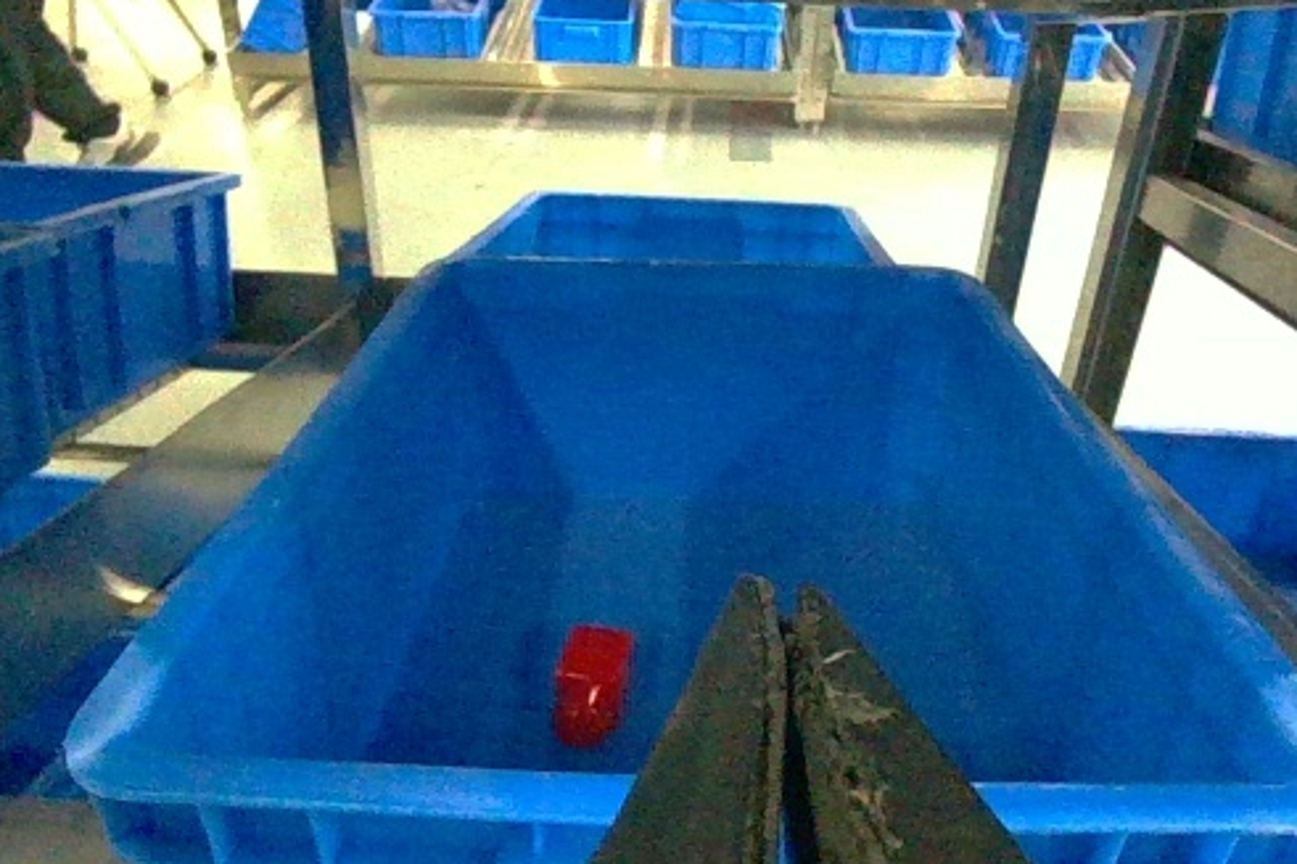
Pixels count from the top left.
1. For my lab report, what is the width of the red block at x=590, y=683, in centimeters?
~3.4 centimeters.
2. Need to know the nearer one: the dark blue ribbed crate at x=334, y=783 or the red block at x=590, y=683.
The dark blue ribbed crate.
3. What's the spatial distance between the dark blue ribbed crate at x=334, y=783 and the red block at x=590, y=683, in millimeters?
~232 millimeters.
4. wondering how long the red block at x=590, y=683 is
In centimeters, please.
~5.7 centimeters.
